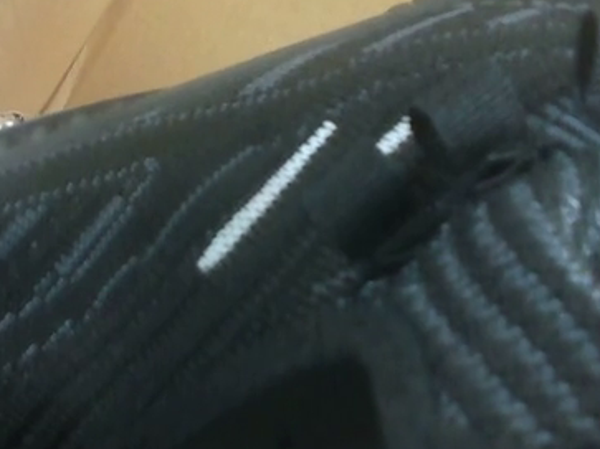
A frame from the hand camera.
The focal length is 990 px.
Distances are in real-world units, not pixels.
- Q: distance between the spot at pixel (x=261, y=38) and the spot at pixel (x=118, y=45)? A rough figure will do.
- ~6 cm
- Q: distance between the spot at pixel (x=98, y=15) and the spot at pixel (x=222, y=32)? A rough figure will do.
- ~5 cm
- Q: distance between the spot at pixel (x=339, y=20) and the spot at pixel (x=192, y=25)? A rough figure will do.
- ~6 cm
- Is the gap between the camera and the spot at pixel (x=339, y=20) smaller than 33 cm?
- no
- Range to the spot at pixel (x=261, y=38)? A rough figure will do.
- ~41 cm
